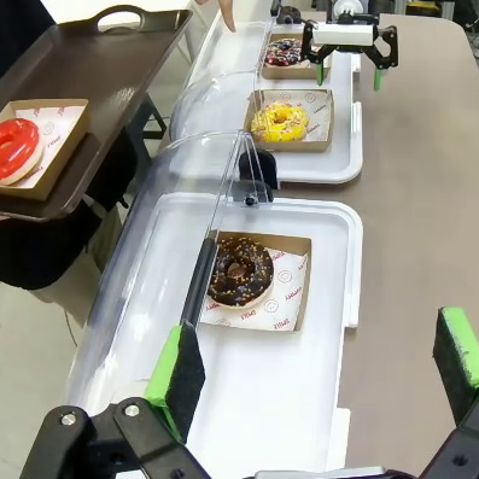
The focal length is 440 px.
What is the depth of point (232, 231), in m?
0.570
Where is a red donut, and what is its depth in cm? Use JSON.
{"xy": [10, 150], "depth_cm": 38.9}
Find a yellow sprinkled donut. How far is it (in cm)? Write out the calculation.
Position in the image: (281, 122)
Opposite edges: (252, 122), (308, 122)
Size in pixels = 308 - 252 = 56 px
Physical size ≈ 8.9 cm
Depth = focal length · physical size / size in pixels = 440 · 8.9 / 56 = 69.9 cm
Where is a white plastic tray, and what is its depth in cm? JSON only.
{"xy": [268, 413], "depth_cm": 44.3}
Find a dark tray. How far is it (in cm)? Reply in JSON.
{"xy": [77, 62], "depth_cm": 52.7}
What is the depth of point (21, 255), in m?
0.614
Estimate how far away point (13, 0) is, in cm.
51.3
